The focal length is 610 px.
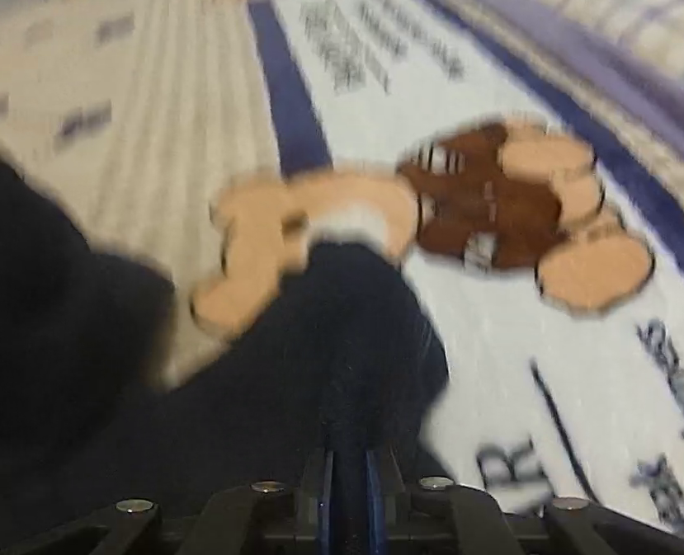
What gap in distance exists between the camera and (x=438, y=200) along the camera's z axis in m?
0.324

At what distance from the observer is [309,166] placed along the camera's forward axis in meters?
0.380

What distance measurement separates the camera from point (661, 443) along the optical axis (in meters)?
0.202

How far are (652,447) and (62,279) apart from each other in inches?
9.50

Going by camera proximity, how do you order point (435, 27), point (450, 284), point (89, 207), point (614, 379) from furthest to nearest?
point (435, 27), point (89, 207), point (450, 284), point (614, 379)

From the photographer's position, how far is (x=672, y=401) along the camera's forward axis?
21.3 centimetres

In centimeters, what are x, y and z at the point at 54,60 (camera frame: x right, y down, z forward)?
(-37.6, -28.9, 70.9)

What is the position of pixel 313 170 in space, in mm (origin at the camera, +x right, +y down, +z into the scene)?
(-17, -66, 376)

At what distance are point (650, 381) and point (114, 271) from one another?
0.729ft

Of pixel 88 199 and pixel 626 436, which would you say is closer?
pixel 626 436

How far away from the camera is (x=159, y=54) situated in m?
0.620

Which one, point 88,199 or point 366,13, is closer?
point 88,199

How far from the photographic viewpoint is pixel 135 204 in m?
0.388

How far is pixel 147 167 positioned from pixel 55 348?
226mm

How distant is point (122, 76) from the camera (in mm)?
592

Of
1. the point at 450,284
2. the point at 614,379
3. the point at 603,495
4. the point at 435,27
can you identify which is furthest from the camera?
the point at 435,27

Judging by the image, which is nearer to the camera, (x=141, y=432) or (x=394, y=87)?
(x=141, y=432)

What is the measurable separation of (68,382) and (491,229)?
0.209 metres

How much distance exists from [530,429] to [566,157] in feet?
0.598

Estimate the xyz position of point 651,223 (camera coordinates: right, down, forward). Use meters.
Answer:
(0.158, -0.029, 0.286)

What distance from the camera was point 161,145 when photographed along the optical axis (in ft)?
1.466

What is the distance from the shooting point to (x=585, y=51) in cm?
40.4

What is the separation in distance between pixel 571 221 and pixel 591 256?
0.088 feet
